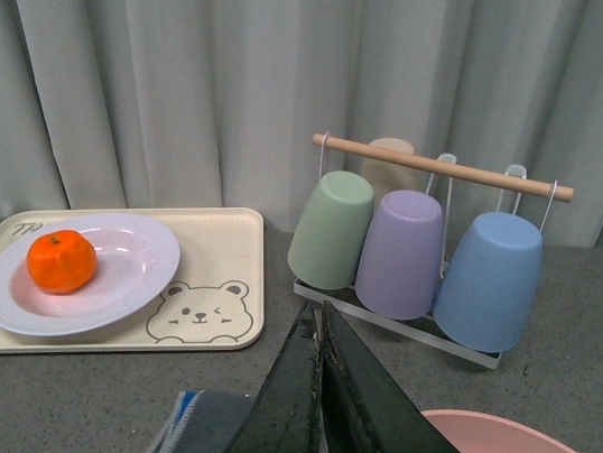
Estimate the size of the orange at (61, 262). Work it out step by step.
Actual size ≈ 7.2 cm
Endpoints: (53, 232), (70, 291)
Size in pixels = √((70 - 53)² + (291 - 232)²) = 61 px
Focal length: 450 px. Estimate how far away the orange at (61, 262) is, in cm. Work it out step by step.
Depth = focal length · actual size / size in pixels = 450 · 7.2 / 61 = 53.1 cm
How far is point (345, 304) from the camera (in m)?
0.50
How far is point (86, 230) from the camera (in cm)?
60.7
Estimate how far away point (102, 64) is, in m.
0.57
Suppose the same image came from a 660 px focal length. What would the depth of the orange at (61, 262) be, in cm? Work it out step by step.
Depth = focal length · actual size / size in pixels = 660 · 7.2 / 61 = 77.9 cm
